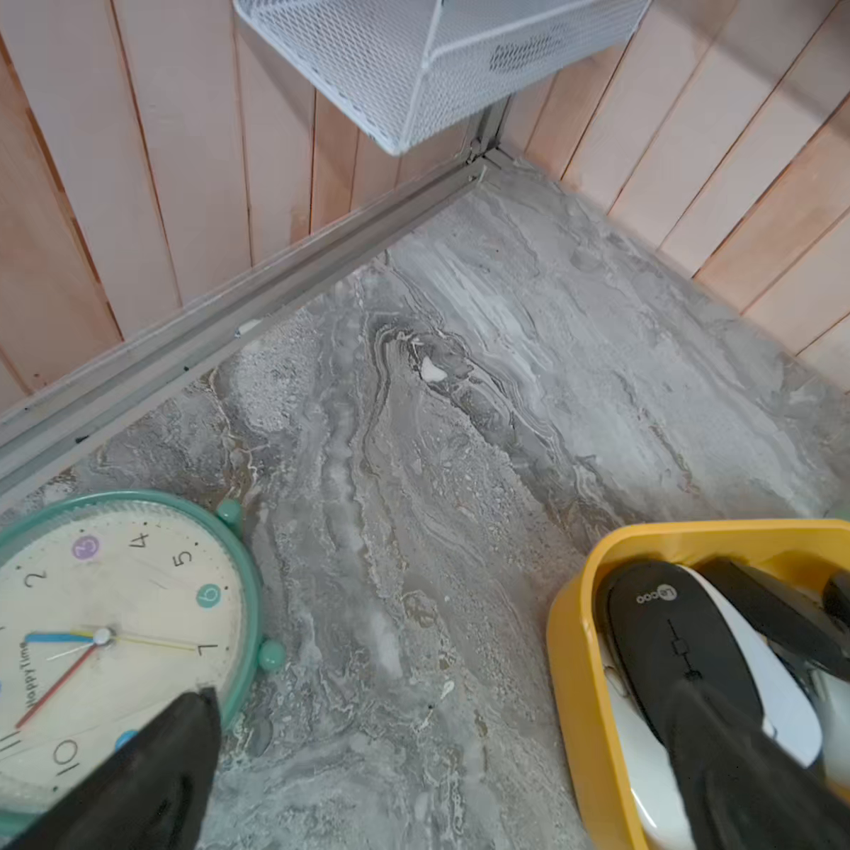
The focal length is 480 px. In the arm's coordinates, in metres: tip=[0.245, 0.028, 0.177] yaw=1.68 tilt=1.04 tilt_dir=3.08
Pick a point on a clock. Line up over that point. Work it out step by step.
Clock: pixel (69, 647)
Going straight down, the gripper lands at: (347, 729)
Error right in the picture ≈ -0.118 m
Error up in the picture ≈ 0.026 m
Picture right, in the arm's axes = (cos(yaw), sin(yaw)) = (cos(1.68), sin(1.68)) = (-0.109, 0.994)
Picture up, in the arm's axes = (-sin(yaw), cos(yaw)) = (-0.994, -0.109)
Move = error right × picture right + error up × picture up = -0.118 × (-0.109, 0.994) + 0.026 × (-0.994, -0.109) = (-0.013, -0.120) m
Target = tip + move = (0.245, 0.028) + (-0.013, -0.120) = (0.232, -0.092) m
Length of the move = √((-0.013)² + (-0.120)²) = 0.121 m
Already lined up (within 0.02 m)? 0.121 ≥ 0.02, so no
